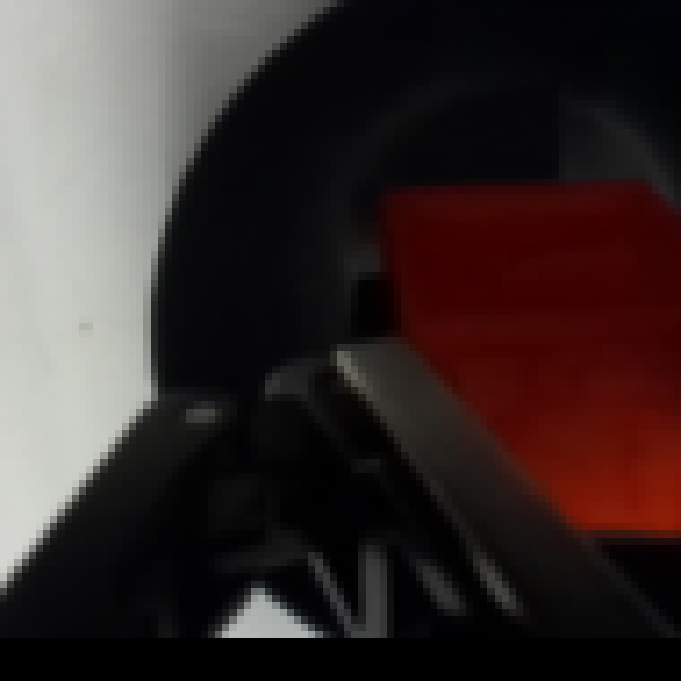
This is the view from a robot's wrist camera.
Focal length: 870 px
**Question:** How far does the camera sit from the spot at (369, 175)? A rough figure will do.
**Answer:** 23 cm

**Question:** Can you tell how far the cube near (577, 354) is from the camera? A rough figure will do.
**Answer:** 12 cm

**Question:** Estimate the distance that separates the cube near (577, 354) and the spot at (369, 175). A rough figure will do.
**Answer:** 12 cm

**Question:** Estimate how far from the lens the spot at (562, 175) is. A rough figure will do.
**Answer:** 23 cm

